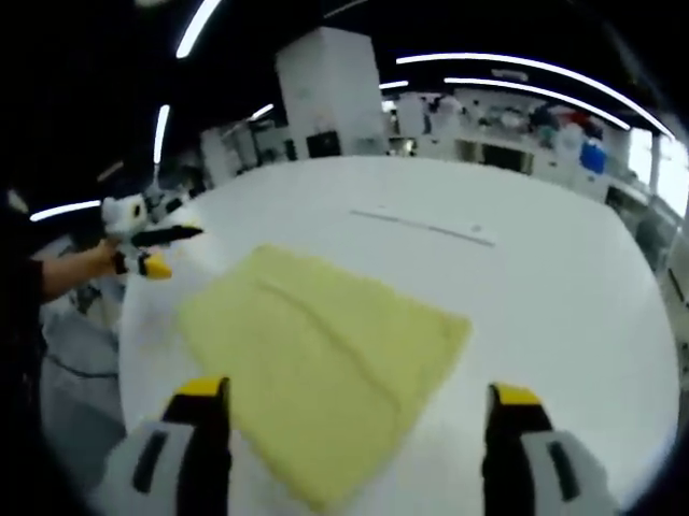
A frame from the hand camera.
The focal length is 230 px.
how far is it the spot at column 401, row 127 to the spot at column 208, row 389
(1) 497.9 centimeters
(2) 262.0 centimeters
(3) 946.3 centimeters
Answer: 2
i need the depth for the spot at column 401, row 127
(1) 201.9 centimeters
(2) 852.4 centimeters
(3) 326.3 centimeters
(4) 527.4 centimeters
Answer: 1
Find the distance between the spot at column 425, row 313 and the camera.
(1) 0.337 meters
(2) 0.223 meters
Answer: 2
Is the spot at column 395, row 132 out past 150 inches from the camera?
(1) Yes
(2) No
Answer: 2
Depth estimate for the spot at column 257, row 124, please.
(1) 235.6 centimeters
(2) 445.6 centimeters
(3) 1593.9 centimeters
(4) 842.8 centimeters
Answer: 2
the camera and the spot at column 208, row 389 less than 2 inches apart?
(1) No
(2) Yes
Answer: 1
